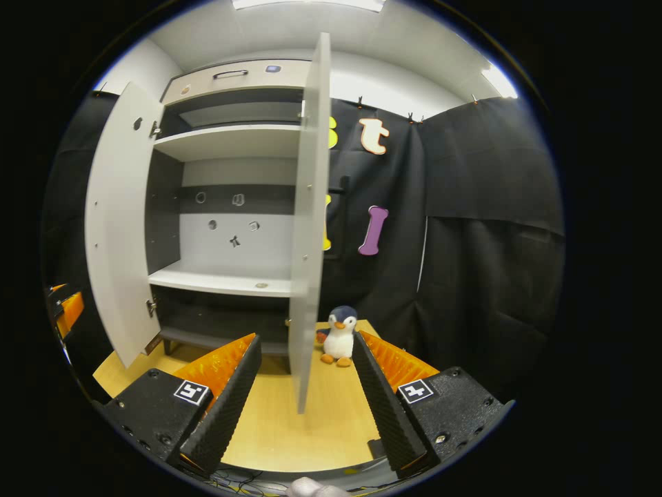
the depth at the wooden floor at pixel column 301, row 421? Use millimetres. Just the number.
404

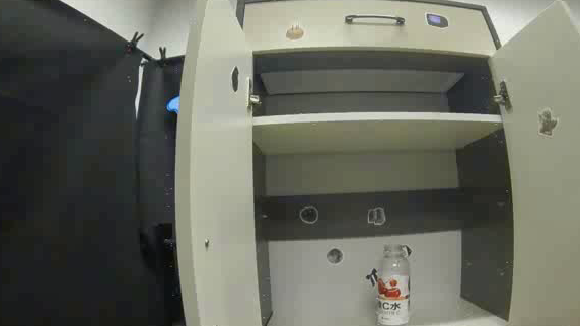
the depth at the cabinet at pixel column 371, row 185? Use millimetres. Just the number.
741

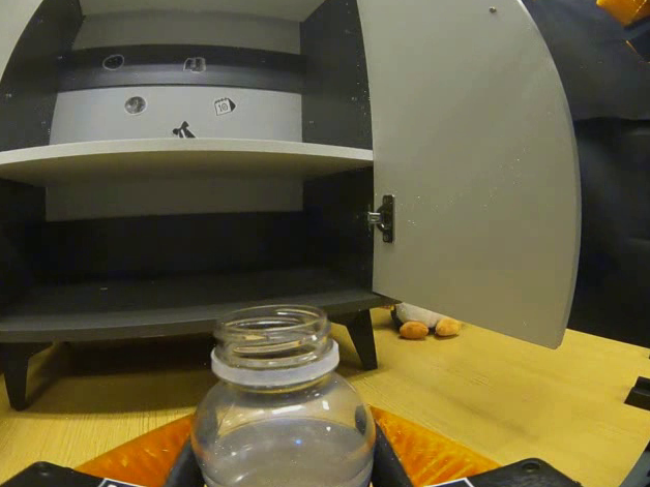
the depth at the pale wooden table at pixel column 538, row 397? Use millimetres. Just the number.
327

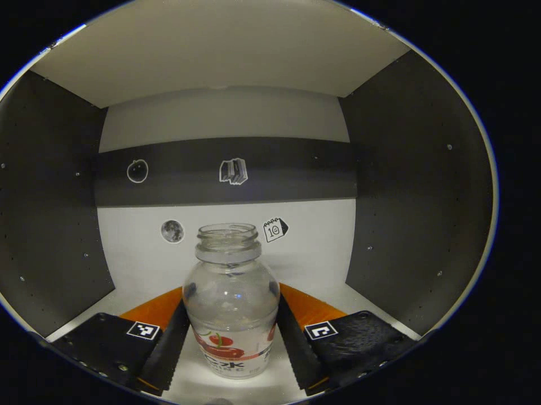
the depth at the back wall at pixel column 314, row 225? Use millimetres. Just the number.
295

